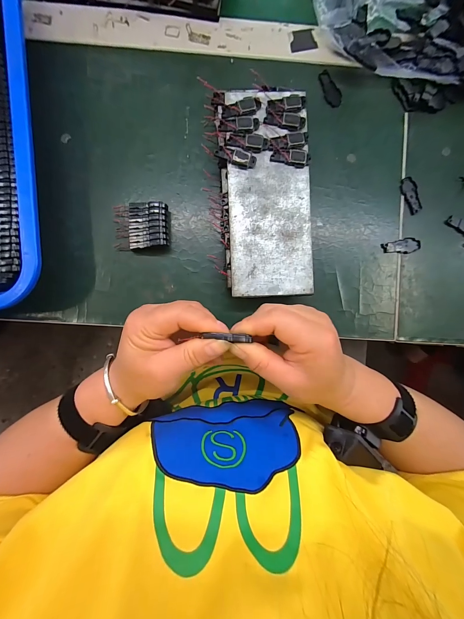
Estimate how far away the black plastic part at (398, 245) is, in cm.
28.2
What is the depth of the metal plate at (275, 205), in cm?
25.2
